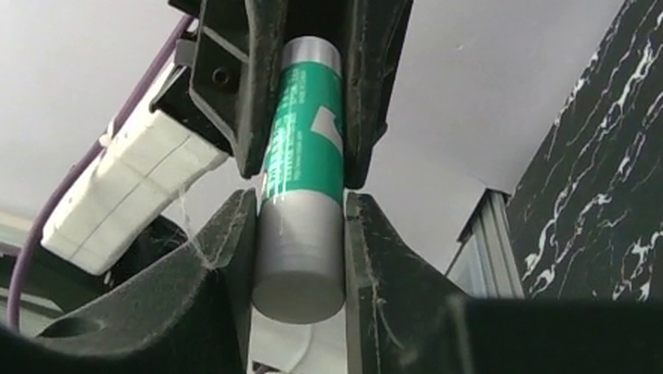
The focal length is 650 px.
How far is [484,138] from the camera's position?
0.807 metres

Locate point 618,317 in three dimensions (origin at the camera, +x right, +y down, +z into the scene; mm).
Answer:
(15, 7, 34)

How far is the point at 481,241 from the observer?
2.772 ft

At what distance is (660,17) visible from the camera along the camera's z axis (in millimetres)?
573

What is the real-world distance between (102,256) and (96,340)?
0.419 meters

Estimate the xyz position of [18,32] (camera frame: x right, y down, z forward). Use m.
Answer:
(-0.375, -0.186, 0.767)

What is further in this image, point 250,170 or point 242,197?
point 250,170

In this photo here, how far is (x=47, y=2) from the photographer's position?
742 millimetres

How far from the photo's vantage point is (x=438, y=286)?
9.0 cm

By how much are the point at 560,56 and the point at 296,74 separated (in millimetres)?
630

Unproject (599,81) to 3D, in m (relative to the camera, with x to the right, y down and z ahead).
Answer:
(0.272, -0.107, 0.652)

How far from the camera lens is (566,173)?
672 millimetres

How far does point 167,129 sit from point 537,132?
1.787ft

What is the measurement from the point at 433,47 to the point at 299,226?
0.640 m

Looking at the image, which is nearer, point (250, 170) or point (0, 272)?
point (250, 170)

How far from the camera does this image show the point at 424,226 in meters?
0.894

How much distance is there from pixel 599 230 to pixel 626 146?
7.9cm

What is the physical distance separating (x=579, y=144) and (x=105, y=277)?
18.34 inches

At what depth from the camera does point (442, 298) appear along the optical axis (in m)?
0.084

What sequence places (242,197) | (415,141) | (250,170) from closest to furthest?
(242,197)
(250,170)
(415,141)

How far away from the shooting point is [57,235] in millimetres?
452

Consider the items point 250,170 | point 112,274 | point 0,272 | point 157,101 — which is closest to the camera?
point 250,170

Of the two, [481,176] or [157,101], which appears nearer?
[157,101]
